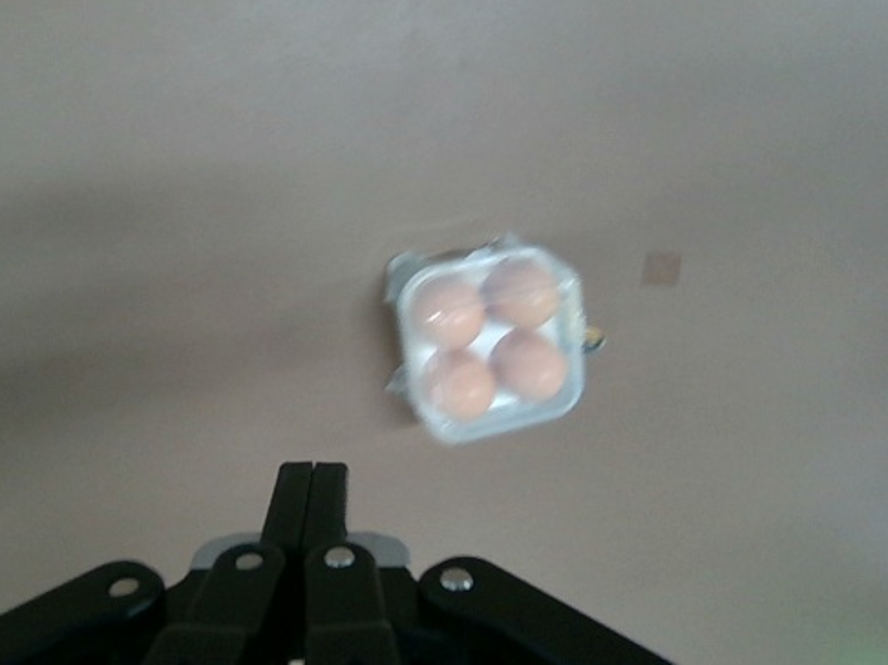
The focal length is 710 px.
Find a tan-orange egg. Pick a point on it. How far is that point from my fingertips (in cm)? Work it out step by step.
Where the fingertips would meet: at (313, 504), depth ≈ 16.4 cm
Tan-orange egg: at (459, 388), depth ≈ 40.5 cm
Forward = object depth − fingertip depth = 40.5 − 16.4 = 24.1 cm
Right of the fingertips ≈ 6.8 cm
Down from the fingertips ≈ 2.5 cm
Total distance = √(forward² + right² + down²) = √(24.1² + 6.8² + 2.5²) = 25.2 cm
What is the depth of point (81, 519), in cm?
41.8
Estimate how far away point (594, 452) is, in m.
0.502
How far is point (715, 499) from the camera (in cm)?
53.7
